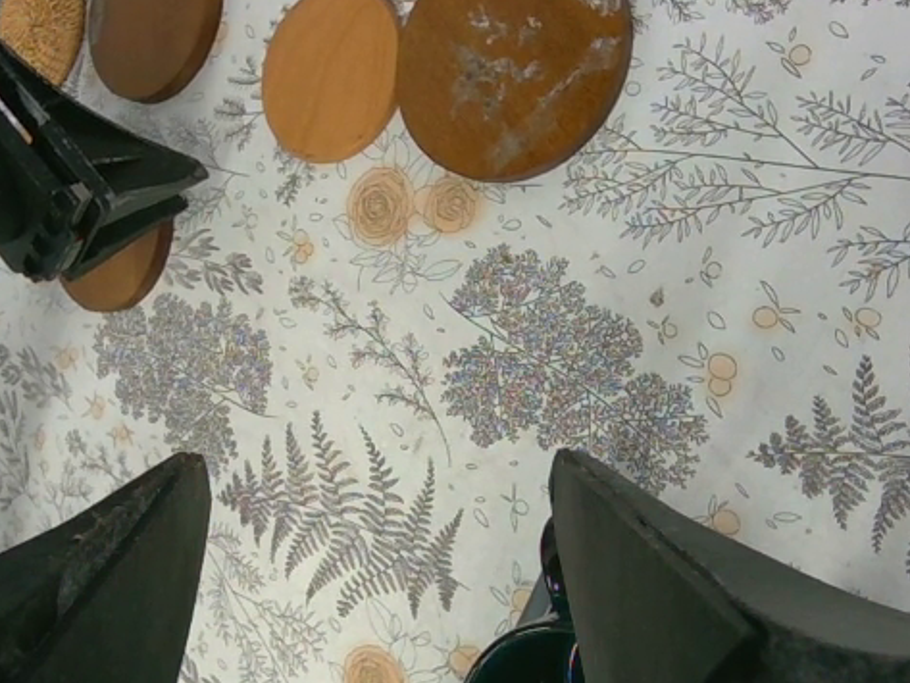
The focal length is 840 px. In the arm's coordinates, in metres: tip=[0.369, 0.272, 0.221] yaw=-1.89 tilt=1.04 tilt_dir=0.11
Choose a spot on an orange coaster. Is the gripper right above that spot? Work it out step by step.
Orange coaster: pixel (331, 47)
Spot straight below the gripper: (698, 426)
Error right in the picture ~ -0.172 m
Error up in the picture ~ 0.186 m
Picture right, in the arm's axes = (cos(yaw), sin(yaw)) = (cos(-1.89), sin(-1.89)) = (-0.314, -0.949)
Picture up, in the arm's axes = (-sin(yaw), cos(yaw)) = (0.949, -0.314)
Move = error right * picture right + error up * picture up = -0.172 * (-0.314, -0.949) + 0.186 * (0.949, -0.314) = (0.231, 0.105) m
New position = tip + move = (0.369, 0.272) + (0.231, 0.105) = (0.600, 0.377) m
Distance to move = sqrt(0.231**2 + 0.105**2) = 0.254 m
Lined up (within 0.02 m)? 0.254 >= 0.02, so no
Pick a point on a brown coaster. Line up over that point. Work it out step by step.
Brown coaster: pixel (514, 52)
Spot straight below the gripper: (698, 426)
Error right in the picture ~ -0.070 m
Error up in the picture ~ 0.159 m
Picture right, in the arm's axes = (cos(yaw), sin(yaw)) = (cos(-1.89), sin(-1.89)) = (-0.314, -0.949)
Picture up, in the arm's axes = (-sin(yaw), cos(yaw)) = (0.949, -0.314)
Move = error right * picture right + error up * picture up = -0.070 * (-0.314, -0.949) + 0.159 * (0.949, -0.314) = (0.173, 0.017) m
New position = tip + move = (0.369, 0.272) + (0.173, 0.017) = (0.542, 0.289) m
Distance to move = sqrt(0.173**2 + 0.017**2) = 0.174 m
Already lined up (within 0.02 m)? 0.174 >= 0.02, so no
